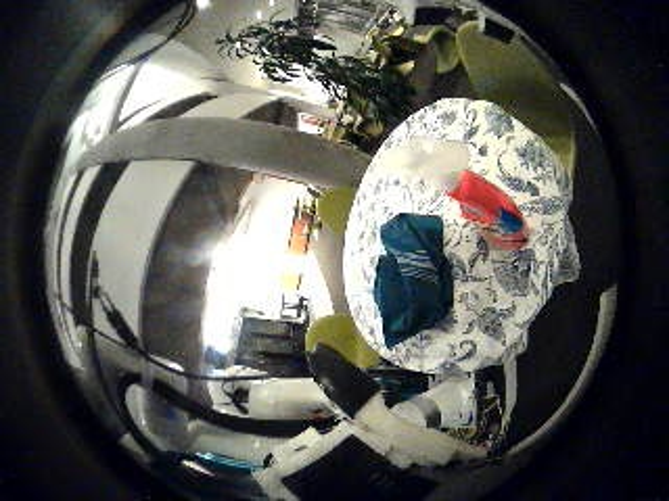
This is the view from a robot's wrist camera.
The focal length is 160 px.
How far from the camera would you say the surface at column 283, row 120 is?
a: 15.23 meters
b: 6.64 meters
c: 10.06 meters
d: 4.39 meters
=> d: 4.39 meters
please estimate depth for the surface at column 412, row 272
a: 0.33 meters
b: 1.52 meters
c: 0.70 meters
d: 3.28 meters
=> a: 0.33 meters
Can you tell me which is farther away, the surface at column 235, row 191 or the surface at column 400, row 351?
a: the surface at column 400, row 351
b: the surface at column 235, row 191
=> b: the surface at column 235, row 191
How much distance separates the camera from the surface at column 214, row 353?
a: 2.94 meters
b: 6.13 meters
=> a: 2.94 meters
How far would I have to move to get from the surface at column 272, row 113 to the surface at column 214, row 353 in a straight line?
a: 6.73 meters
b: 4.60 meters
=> a: 6.73 meters
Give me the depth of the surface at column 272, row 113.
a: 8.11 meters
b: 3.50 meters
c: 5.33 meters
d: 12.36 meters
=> b: 3.50 meters
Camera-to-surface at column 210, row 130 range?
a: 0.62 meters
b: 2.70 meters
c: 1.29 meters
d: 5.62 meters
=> c: 1.29 meters
